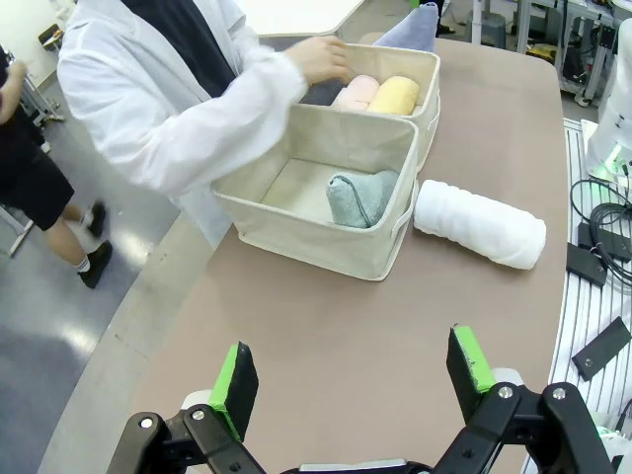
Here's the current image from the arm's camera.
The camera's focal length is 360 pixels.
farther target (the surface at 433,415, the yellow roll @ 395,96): the yellow roll @ 395,96
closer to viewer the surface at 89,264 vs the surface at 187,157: the surface at 187,157
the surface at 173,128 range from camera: 43.4 cm
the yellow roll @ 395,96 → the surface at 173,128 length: 43.2 cm
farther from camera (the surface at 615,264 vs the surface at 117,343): the surface at 117,343
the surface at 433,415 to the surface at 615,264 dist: 53.5 cm
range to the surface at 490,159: 63.1 cm
